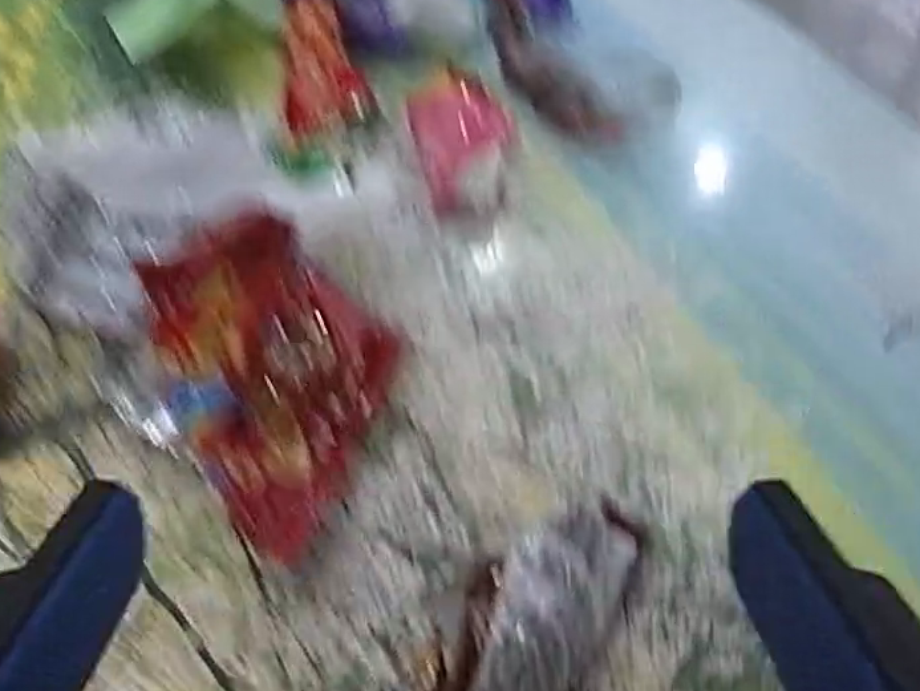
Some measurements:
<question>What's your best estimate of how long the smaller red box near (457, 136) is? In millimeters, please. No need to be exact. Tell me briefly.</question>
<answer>Roughly 54 millimeters.</answer>
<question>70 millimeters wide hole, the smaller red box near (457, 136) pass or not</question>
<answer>yes</answer>
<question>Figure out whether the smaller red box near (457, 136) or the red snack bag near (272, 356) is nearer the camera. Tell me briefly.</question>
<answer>Going with the red snack bag.</answer>
